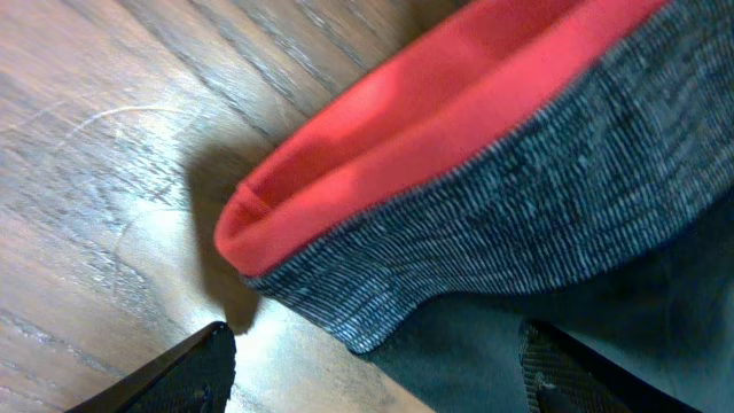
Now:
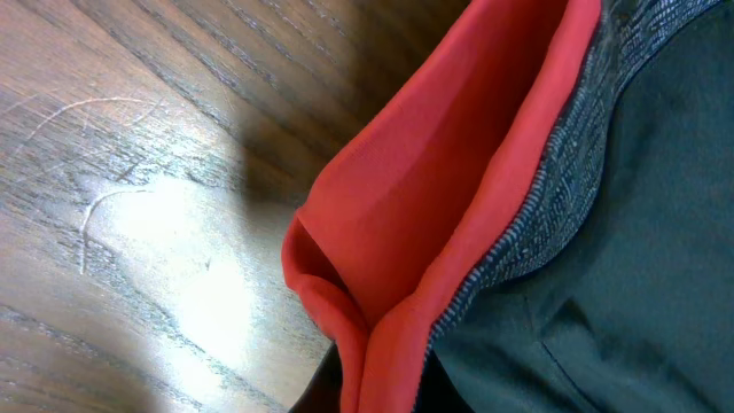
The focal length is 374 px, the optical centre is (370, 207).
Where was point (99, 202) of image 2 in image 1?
[131, 222]
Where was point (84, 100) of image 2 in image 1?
[117, 108]
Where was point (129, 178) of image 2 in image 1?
[164, 198]
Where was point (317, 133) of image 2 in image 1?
hidden
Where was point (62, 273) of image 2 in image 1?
[92, 297]
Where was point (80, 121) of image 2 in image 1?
[113, 131]
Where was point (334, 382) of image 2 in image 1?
on the gripper
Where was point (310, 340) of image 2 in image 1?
[356, 383]
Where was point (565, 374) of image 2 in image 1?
out of view
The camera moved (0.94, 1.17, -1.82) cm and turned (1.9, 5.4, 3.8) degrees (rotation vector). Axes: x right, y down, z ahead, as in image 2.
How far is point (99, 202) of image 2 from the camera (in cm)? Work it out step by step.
Same point in image 1: (131, 222)
Lens distortion: small
Corrected for the turn = (131, 222) rotated by (-1.9, -5.4, -3.8) degrees = (79, 254)
Shift in y = 254 - 202 = 52 px
Pixels from centre = 254 - 207 = 47 px
Depth = (focal length · move down - pixels from centre · move ahead) / shift = (374 · 1.17 - 47 · (-1.82)) / 52 = (437.58 - (-85.54)) / 52 = 523.12 / 52 = 10.1 cm
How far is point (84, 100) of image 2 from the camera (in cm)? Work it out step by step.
Same point in image 1: (117, 108)
Lens distortion: small
Corrected for the turn = (117, 108) rotated by (-1.9, -5.4, -3.8) degrees = (58, 134)
Shift in y = 134 - 100 = 34 px
Pixels from centre = 134 - 207 = -73 px
Depth = (focal length · move down - pixels from centre · move ahead) / shift = (374 · 1.17 - (-73) · (-1.82)) / 34 = (437.58 - 132.86) / 34 = 304.72 / 34 = 9.0 cm
